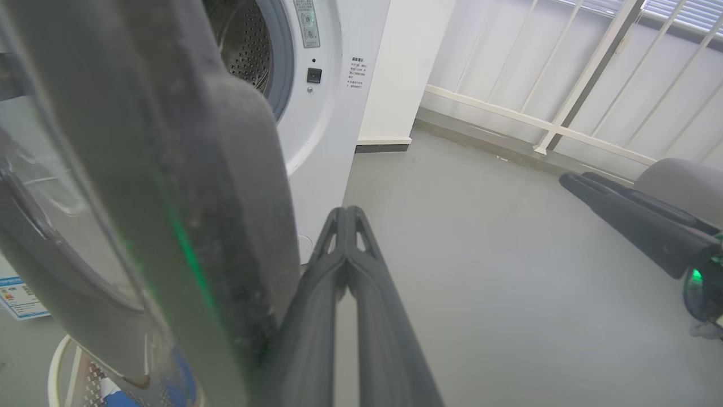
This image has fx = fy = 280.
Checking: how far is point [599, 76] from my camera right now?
approximately 1242 mm

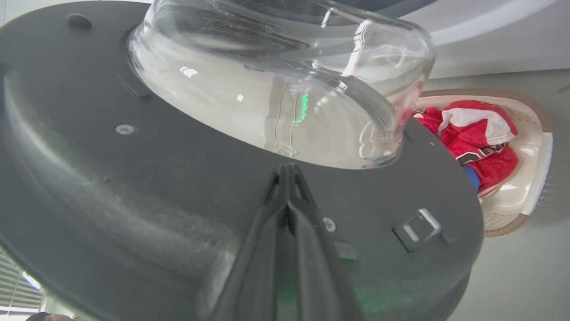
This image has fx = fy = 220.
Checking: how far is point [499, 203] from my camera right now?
approximately 419 mm

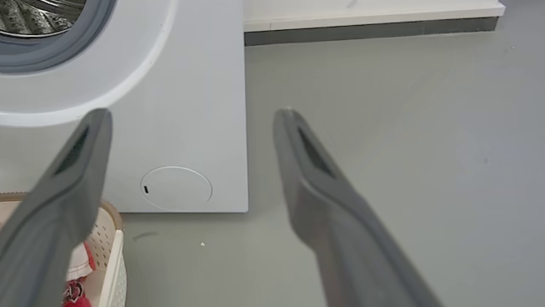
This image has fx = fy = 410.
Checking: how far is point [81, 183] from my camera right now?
approximately 81 mm

